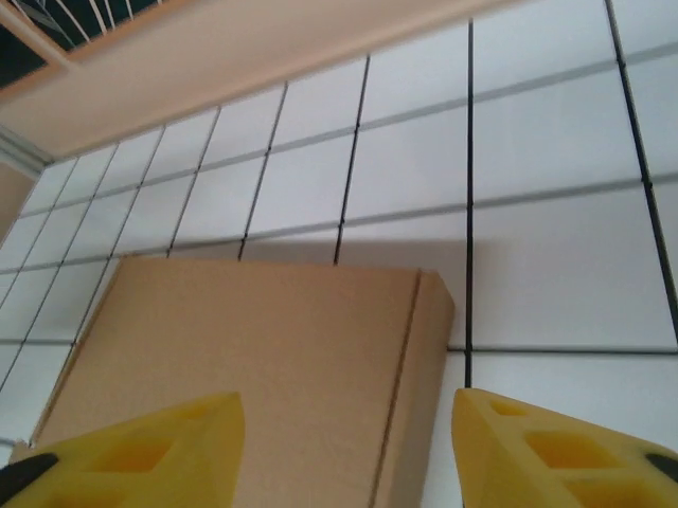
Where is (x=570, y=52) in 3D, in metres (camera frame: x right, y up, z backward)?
(0.170, 0.152, -0.305)

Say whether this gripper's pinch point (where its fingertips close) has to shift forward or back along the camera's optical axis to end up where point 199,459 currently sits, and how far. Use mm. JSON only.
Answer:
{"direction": "back", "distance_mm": 25}

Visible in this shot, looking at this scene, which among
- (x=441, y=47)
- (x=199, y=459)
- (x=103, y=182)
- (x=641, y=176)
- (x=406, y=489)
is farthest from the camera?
(x=103, y=182)

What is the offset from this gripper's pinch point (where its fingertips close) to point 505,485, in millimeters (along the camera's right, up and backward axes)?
(24, -1, 28)

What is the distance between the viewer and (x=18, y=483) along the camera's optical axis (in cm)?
5.8

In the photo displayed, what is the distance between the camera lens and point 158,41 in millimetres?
489

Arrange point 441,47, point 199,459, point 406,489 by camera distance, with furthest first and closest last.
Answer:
point 441,47 → point 406,489 → point 199,459

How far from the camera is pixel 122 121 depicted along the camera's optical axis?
0.617 metres

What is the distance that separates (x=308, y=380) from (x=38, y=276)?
48.3cm

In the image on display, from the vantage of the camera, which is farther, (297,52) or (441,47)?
(297,52)

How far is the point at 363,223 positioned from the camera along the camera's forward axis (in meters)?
0.322

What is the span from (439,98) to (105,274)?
392 mm

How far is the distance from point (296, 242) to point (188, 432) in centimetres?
27.9

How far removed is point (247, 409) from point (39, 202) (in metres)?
0.606

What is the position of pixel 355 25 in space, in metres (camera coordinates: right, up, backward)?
(0.017, 0.240, -0.429)

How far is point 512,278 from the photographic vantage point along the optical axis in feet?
0.819

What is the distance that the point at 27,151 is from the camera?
2.345ft

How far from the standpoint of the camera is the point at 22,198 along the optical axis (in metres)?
0.723

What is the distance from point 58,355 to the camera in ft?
1.425

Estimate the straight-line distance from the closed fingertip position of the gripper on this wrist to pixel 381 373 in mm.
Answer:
118

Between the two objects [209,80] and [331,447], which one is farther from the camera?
[209,80]

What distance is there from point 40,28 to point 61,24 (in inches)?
1.23

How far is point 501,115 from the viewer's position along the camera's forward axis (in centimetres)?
30.8

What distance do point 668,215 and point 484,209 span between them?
0.099 meters

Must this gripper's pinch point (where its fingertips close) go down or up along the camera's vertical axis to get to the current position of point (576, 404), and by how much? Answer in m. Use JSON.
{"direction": "down", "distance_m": 0.038}

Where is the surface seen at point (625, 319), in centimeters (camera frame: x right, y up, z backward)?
(14.7, -3.1, -21.3)
